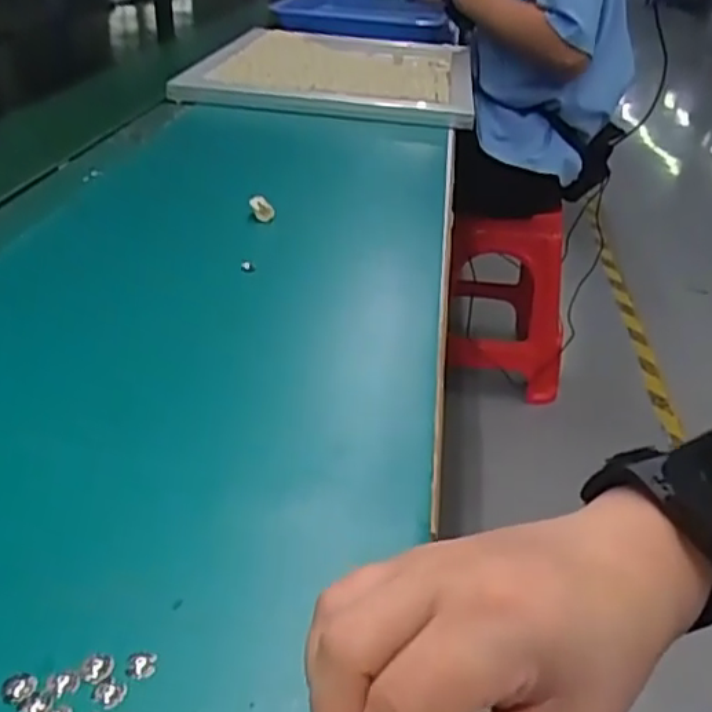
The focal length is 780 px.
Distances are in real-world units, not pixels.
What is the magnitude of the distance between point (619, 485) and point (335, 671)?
133 millimetres

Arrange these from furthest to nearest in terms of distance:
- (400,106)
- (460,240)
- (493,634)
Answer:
(460,240)
(400,106)
(493,634)

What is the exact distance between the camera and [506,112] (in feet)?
4.766

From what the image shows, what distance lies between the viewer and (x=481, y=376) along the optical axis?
168.4cm

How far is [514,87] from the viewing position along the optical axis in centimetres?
143.0

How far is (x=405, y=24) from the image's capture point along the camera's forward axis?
153.9 centimetres

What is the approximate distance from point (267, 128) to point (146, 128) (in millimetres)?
182

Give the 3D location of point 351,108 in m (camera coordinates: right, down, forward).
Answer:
(-0.005, -0.297, 0.933)

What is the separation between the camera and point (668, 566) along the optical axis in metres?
0.253

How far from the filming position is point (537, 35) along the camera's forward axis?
140.1cm

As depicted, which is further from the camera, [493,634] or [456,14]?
[456,14]

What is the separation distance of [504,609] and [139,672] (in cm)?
12.9

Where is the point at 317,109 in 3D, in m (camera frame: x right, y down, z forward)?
(-0.046, -0.297, 0.939)

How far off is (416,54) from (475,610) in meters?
1.217

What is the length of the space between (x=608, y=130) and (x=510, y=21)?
277 mm

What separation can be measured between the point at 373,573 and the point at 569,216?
1506 mm

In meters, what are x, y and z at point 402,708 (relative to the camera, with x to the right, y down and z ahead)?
(0.013, 0.095, 0.211)

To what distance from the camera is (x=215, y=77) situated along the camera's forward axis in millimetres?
967

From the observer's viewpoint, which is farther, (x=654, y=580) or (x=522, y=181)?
(x=522, y=181)

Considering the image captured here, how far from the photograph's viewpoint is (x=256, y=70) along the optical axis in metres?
1.016

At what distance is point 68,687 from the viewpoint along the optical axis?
26.0cm

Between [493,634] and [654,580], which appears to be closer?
[493,634]

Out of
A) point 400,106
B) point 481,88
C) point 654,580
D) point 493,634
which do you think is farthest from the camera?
point 481,88
